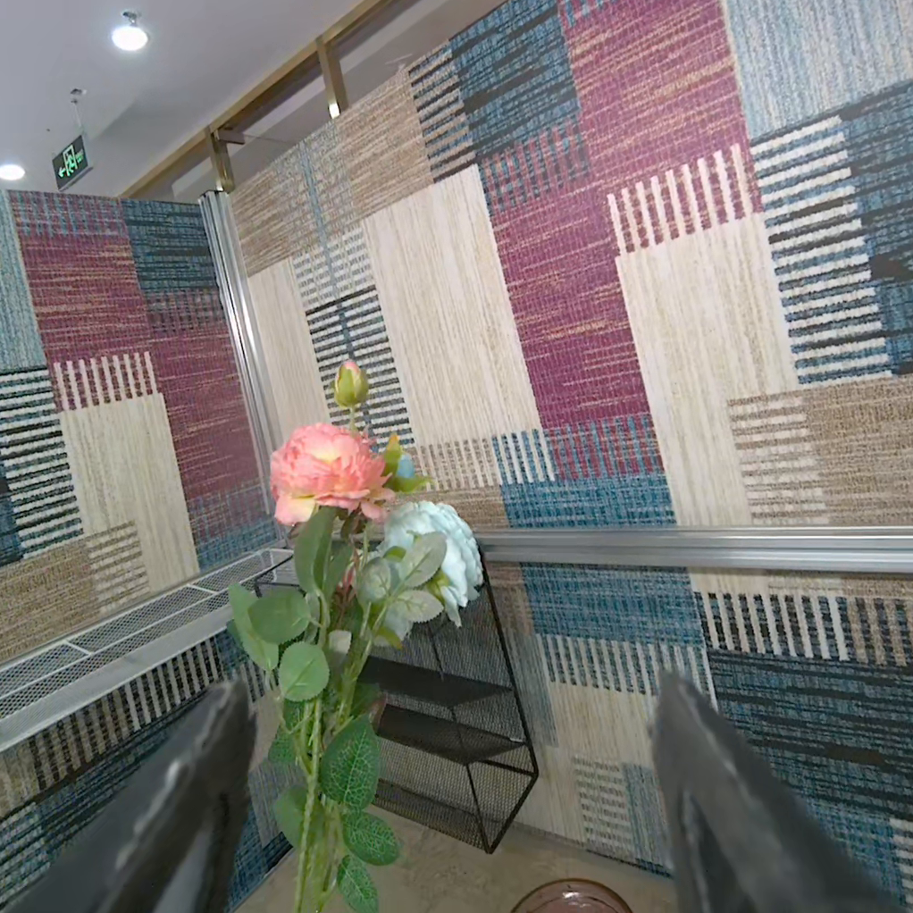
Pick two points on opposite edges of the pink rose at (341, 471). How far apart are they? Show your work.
Physical size ≈ 7.2 cm
Edges: (271, 475), (386, 470)
Size in the image = √((386 − 271)² + (475 − 470)²) = 115 px
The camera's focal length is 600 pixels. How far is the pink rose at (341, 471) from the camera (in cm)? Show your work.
Distance = focal length × physical size / size in the image = 600 × 7.2 / 115 = 37.6 cm
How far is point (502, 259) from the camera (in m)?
0.702
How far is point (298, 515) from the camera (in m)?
0.372
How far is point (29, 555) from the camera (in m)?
0.739
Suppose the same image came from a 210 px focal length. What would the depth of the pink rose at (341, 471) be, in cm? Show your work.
Distance = focal length × physical size / size in the image = 210 × 7.2 / 115 = 13.1 cm
